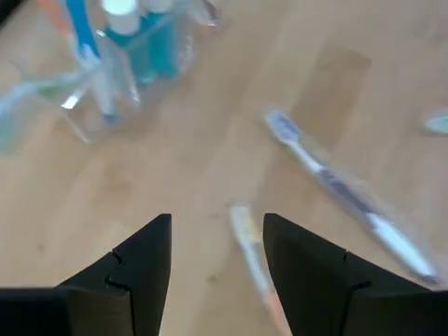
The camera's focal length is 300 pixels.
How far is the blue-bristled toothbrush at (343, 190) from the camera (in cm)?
23.0
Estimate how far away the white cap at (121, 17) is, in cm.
19.1
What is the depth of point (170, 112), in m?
0.275
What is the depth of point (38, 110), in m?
0.276
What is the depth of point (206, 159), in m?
0.261
